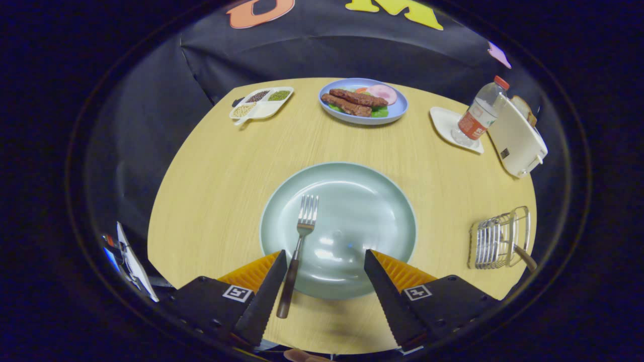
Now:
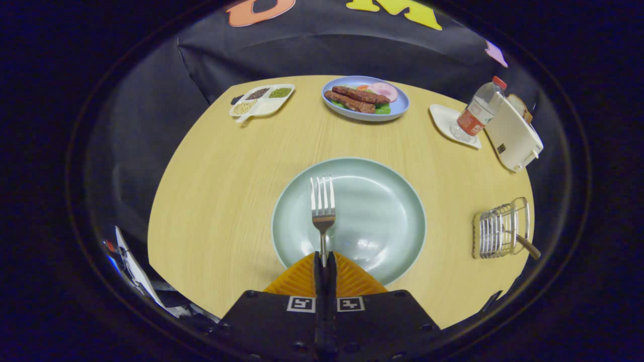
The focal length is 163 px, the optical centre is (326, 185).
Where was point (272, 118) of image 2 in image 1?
[270, 121]
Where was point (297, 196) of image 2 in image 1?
[287, 198]
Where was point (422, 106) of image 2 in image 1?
[423, 109]
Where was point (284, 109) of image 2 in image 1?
[281, 112]
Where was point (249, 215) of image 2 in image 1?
[241, 217]
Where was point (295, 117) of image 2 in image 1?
[291, 121]
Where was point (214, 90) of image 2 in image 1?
[218, 92]
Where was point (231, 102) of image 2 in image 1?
[232, 105]
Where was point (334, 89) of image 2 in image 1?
[331, 92]
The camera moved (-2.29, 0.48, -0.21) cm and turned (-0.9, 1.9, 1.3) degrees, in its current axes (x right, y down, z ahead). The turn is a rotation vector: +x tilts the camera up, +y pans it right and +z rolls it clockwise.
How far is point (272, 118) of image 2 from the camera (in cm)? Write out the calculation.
Match in image 1: (270, 121)
Lens distortion: too large to triangulate
Depth by eye ≈ 33.0 cm
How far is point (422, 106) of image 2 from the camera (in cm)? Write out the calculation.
Match in image 1: (423, 109)
Lens distortion: too large to triangulate
Depth by eye ≈ 33.8 cm
